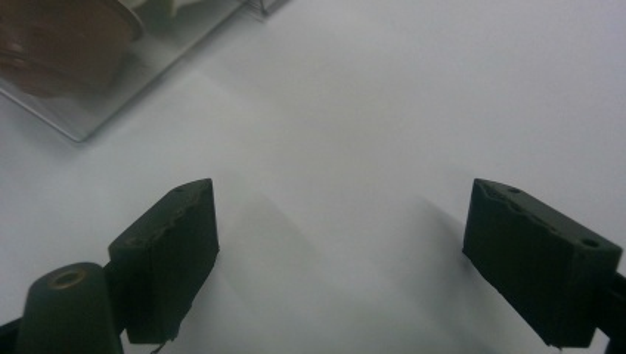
Under 200mm from the camera, the brown capsule? Write "not visible" for anything that's not in the picture. yes
Depth estimate for point column 182, row 43, please. A rough figure will do. 141mm
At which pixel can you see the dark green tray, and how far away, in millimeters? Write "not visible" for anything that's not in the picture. not visible
